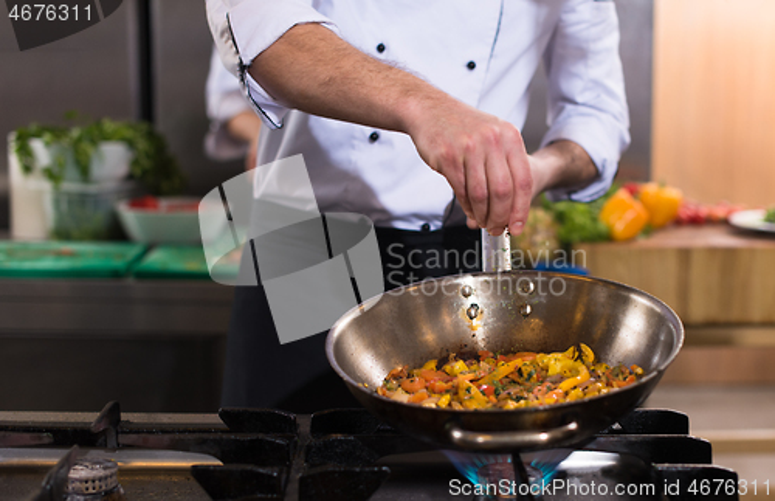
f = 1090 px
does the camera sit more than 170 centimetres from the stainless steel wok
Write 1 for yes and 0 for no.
0

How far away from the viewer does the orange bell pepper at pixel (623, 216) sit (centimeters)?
206

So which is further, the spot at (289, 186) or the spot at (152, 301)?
spot at (152, 301)

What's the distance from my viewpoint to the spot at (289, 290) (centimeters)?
127

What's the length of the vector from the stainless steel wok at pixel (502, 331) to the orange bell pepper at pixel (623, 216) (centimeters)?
104

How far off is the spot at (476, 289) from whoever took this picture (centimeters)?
108

